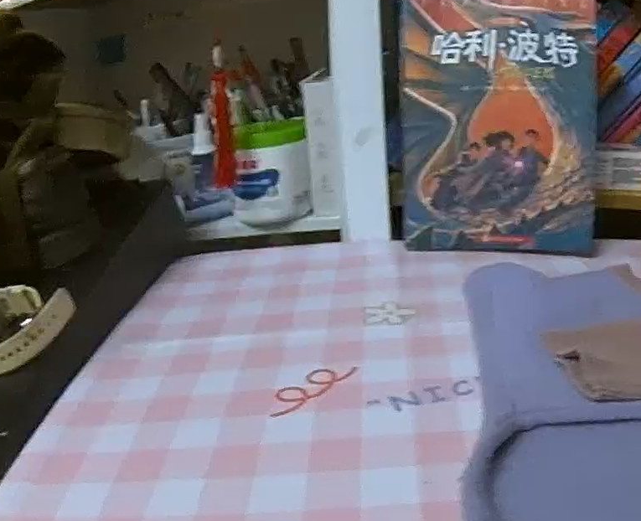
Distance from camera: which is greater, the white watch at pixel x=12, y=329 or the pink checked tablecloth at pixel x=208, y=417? The white watch.
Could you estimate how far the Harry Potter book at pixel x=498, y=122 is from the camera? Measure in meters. 0.507 meters.
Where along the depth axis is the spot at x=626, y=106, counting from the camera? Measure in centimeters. 58.2 centimeters.
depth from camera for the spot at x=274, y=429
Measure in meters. 0.322 meters.
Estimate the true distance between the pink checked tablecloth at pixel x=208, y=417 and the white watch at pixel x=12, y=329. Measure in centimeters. 17.4 centimeters.
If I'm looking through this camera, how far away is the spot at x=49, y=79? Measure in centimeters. 53.1 centimeters.
